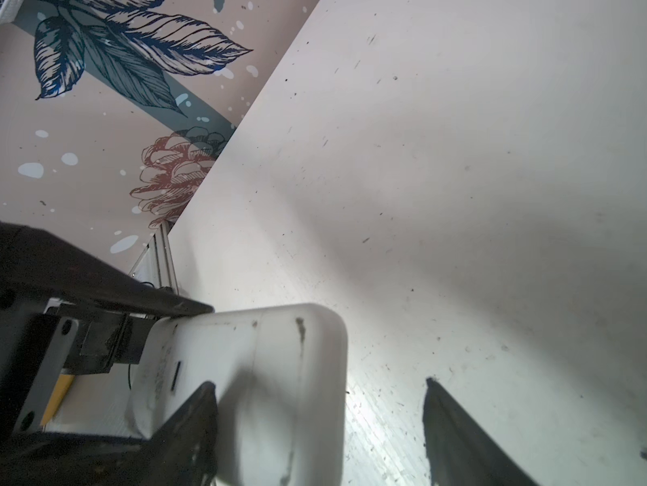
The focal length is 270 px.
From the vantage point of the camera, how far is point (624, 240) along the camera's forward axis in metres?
0.16

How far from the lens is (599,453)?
0.465 ft

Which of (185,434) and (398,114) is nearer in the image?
(185,434)

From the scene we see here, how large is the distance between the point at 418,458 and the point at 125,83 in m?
0.67

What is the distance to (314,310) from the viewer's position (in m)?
0.09

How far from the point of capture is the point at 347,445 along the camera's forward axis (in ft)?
0.72

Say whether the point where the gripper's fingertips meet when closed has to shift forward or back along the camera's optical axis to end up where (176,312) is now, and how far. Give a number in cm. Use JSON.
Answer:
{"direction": "forward", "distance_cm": 4.0}

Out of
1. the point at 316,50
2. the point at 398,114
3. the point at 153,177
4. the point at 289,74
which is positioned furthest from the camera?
the point at 153,177

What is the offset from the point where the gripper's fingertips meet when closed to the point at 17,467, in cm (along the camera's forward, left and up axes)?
(0.1, 10.7, -2.5)

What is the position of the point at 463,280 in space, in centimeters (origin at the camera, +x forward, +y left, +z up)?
(20.6, -10.4, -2.6)

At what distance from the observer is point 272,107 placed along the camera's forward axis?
49.5 centimetres

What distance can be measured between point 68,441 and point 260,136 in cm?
44.7

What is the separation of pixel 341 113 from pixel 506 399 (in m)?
0.33

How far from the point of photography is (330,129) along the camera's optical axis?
1.203ft

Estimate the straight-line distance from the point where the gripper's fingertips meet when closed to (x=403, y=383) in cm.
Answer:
13.9

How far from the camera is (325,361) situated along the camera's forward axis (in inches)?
3.16

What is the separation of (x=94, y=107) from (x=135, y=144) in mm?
82

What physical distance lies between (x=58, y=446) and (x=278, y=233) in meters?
0.27

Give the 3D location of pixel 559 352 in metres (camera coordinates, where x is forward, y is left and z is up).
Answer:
(0.162, -0.138, -0.060)

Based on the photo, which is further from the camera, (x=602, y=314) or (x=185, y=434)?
(x=602, y=314)

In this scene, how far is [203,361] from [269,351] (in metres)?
0.04

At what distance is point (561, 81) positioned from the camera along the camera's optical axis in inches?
8.22

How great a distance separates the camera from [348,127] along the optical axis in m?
0.34

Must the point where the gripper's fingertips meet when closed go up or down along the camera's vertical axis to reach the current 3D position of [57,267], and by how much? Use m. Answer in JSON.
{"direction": "up", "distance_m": 0.039}

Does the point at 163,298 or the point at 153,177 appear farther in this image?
the point at 153,177

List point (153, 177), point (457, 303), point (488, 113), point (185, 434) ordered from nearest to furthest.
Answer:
point (185, 434) → point (457, 303) → point (488, 113) → point (153, 177)

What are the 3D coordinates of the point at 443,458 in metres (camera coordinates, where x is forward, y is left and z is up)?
(0.081, -0.035, -0.059)
